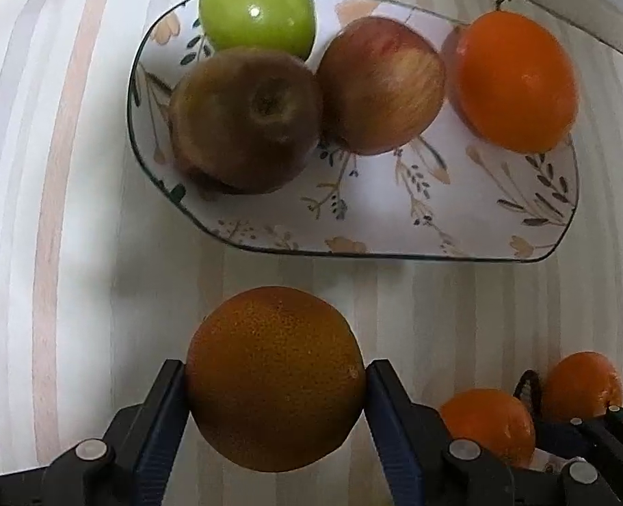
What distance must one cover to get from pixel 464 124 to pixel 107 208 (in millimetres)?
210

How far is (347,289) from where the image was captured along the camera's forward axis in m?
0.21

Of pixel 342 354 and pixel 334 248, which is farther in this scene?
pixel 334 248

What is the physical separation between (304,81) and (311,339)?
101mm

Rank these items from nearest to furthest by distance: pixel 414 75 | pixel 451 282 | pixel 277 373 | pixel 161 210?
1. pixel 277 373
2. pixel 414 75
3. pixel 161 210
4. pixel 451 282

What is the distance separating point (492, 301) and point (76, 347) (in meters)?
0.23

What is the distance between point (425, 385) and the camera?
0.21m

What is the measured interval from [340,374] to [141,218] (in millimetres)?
129

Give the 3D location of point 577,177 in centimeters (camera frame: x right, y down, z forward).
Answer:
(18.0, -5.1, 23.9)

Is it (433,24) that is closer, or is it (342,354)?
(342,354)

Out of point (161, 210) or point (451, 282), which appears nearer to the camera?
point (161, 210)

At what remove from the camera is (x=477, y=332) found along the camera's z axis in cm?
23.0

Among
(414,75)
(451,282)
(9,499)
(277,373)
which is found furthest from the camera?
(451,282)

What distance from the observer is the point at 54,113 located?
0.18m

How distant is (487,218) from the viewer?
9.16 inches

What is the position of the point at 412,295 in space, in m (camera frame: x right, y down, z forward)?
(0.055, 0.022, 0.221)

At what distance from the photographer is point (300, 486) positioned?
0.19m

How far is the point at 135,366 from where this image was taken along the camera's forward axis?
0.18m

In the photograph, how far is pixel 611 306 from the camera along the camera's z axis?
0.27 metres

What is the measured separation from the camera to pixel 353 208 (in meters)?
0.21

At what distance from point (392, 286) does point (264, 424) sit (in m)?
0.13

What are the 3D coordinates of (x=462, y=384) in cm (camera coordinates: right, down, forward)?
(8.8, 7.5, 22.2)

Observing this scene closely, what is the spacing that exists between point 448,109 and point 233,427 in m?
0.22
